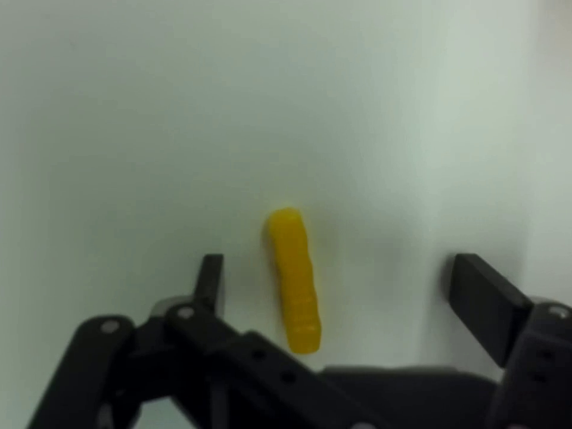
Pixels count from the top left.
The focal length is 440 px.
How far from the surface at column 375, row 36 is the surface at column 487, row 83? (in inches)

Somewhere around 1.6 inches.

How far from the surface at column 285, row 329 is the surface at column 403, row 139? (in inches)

Somewhere around 3.1 inches.

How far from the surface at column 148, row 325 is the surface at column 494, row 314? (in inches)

Somewhere around 4.1 inches.

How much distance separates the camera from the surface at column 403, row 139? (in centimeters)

Roughly 15.4 centimeters from the viewpoint.

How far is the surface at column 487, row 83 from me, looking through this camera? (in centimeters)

Roughly 15.1 centimeters.

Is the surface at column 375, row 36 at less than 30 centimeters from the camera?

yep

